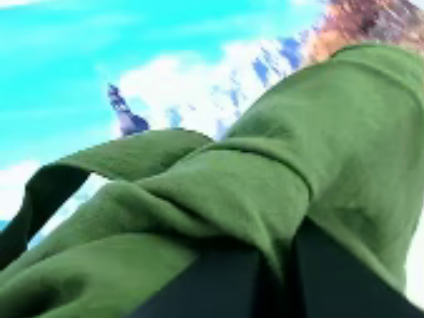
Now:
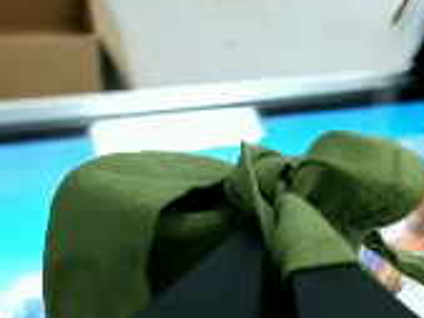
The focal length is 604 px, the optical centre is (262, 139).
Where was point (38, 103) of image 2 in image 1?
out of view
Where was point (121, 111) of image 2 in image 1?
out of view
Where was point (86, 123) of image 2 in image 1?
out of view
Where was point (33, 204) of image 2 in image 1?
out of view
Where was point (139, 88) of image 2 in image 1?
out of view
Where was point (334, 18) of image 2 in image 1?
out of view
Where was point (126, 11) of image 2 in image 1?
out of view
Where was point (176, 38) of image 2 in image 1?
out of view
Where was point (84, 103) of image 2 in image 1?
out of view
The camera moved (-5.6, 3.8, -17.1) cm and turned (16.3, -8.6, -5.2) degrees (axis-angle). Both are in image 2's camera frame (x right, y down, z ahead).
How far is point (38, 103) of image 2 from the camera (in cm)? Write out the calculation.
In image 1: out of view, so can't triangulate
Depth by eye ~ 95.8 cm
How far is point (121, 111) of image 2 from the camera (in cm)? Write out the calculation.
In image 1: out of view, so can't triangulate
Depth by eye ~ 97.6 cm
